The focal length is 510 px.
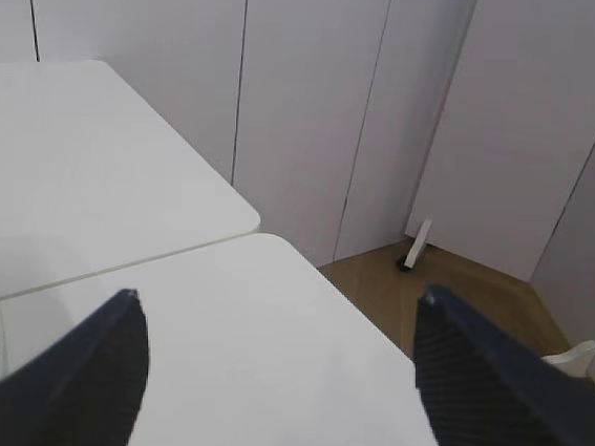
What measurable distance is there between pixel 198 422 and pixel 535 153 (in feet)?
4.264

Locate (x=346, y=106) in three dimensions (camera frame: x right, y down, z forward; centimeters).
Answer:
(13.1, -30.9, 135.2)

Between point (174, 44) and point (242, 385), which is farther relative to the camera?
point (174, 44)

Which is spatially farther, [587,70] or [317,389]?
[587,70]

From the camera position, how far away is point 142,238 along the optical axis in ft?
1.620

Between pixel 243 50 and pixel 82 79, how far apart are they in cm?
37.9

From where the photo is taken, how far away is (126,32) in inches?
36.99

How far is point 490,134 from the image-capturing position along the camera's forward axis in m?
1.446

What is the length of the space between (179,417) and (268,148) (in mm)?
995

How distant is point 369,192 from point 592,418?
5.090 feet

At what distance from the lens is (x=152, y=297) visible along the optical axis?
1.406 ft

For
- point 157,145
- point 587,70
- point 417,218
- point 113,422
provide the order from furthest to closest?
point 417,218 → point 587,70 → point 157,145 → point 113,422

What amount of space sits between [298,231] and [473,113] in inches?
23.59

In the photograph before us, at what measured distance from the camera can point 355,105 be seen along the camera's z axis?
1.366 m

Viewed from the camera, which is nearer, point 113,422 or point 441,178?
point 113,422

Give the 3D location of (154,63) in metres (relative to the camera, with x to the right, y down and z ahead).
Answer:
(-0.283, -0.317, 1.003)

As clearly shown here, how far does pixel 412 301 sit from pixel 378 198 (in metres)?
0.334

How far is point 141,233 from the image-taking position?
50.0cm

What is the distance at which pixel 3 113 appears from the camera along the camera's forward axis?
687mm

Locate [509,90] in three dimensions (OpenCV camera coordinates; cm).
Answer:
(56.1, -35.1, 136.8)

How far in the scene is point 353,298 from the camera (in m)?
1.549

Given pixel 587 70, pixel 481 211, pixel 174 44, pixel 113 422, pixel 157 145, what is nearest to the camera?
pixel 113 422

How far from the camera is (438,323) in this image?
106mm
